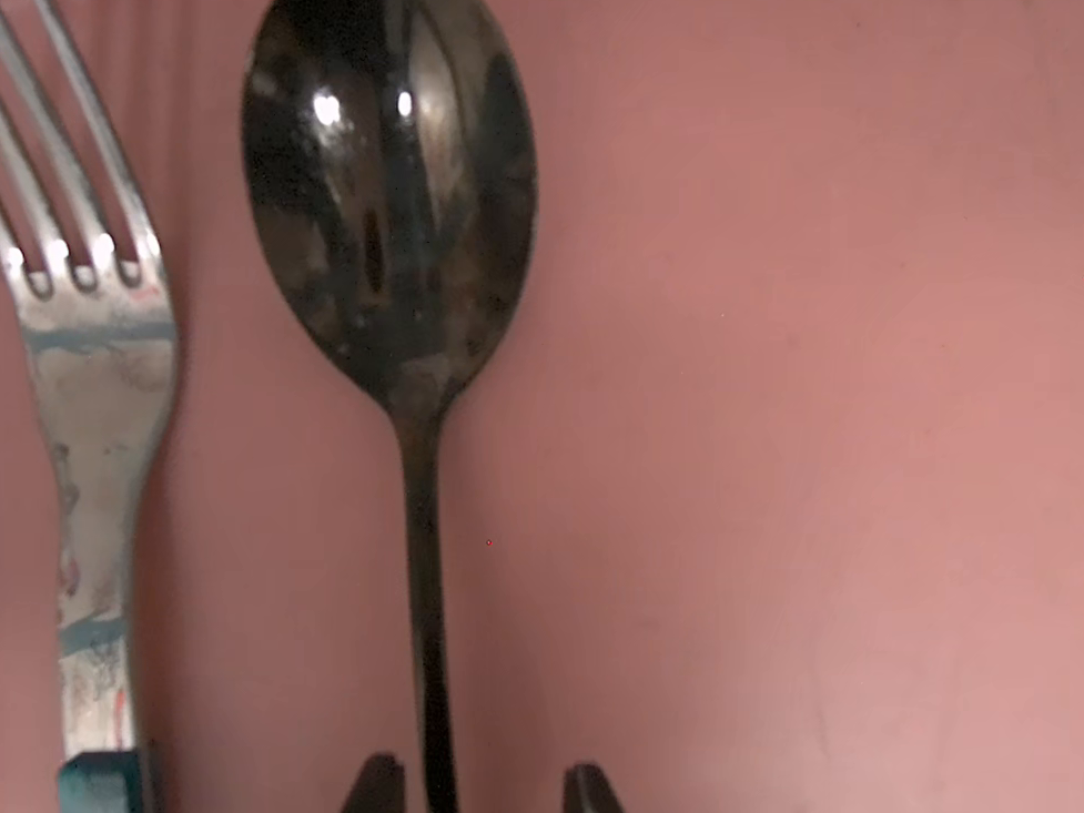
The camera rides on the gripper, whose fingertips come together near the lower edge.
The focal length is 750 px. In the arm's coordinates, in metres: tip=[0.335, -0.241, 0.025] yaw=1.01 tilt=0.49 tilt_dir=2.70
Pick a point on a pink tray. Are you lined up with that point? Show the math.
Pink tray: at (1007, 445)
Spot straight below the gripper: (494, 745)
Gap right in the image ≈ 0.069 m
Gap up in the image ≈ 0.040 m
Image right, in the arm's axes = (cos(yaw), sin(yaw)) = (cos(1.01), sin(1.01)) = (0.532, 0.847)
Image up, in the arm's axes = (-sin(yaw), cos(yaw)) = (-0.847, 0.532)
Move = gap right × image right + gap up × image up = 0.069 × (0.532, 0.847) + 0.040 × (-0.847, 0.532) = (0.003, 0.080) m
New position = tip + move = (0.335, -0.241) + (0.003, 0.080) = (0.338, -0.161) m
Distance to move = √(0.003² + 0.080²) = 0.080 m
Lined up (within 0.02 m)? 0.080 ≥ 0.02, so no
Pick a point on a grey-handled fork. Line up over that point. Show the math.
Grey-handled fork: at (91, 302)
Spot straight below the gripper: (494, 745)
Gap right in the image ≈ -0.057 m
Gap up in the image ≈ 0.060 m
Image right, in the arm's axes = (cos(yaw), sin(yaw)) = (cos(1.01), sin(1.01)) = (0.532, 0.847)
Image up, in the arm's axes = (-sin(yaw), cos(yaw)) = (-0.847, 0.532)
Move = gap right × image right + gap up × image up = -0.057 × (0.532, 0.847) + 0.060 × (-0.847, 0.532) = (-0.081, -0.016) m
New position = tip + move = (0.335, -0.241) + (-0.081, -0.016) = (0.254, -0.257) m
Distance to move = √((-0.081)² + (-0.016)²) = 0.083 m
Lined up already (within 0.02 m)? 0.083 ≥ 0.02, so no
